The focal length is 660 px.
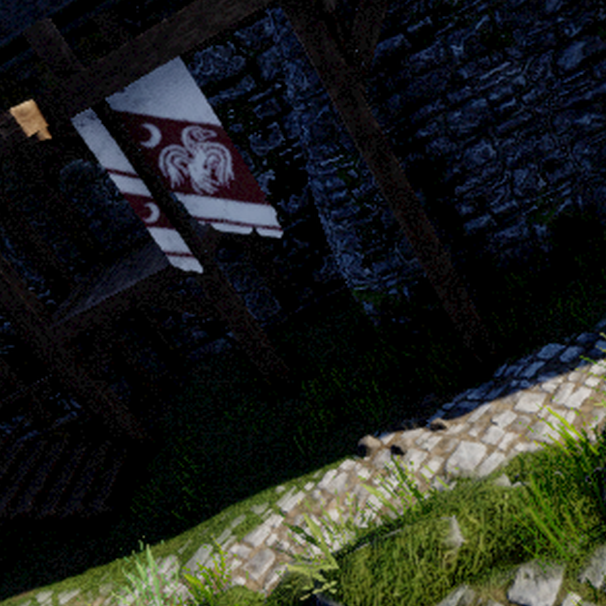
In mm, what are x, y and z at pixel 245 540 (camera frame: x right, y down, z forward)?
(-695, 3033, 8975)

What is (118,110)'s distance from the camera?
848 centimetres

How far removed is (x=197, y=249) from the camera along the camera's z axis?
35.8ft

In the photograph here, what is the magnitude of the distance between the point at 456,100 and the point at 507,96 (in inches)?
30.5

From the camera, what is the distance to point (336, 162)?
10048 mm

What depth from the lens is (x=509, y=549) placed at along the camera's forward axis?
4487 millimetres

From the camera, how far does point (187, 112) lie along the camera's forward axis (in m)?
8.47

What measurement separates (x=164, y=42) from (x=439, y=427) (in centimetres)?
584

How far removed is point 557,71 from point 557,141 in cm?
104

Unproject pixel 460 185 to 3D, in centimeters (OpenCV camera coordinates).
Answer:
(250, -188, 1006)

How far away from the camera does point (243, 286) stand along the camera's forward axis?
597 inches

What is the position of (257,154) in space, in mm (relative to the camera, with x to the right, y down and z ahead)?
(-889, -3180, 13750)

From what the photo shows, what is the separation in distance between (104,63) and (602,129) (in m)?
7.04

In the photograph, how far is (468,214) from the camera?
1016 centimetres

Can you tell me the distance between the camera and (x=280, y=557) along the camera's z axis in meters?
8.34

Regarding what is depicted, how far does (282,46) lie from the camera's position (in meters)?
9.99
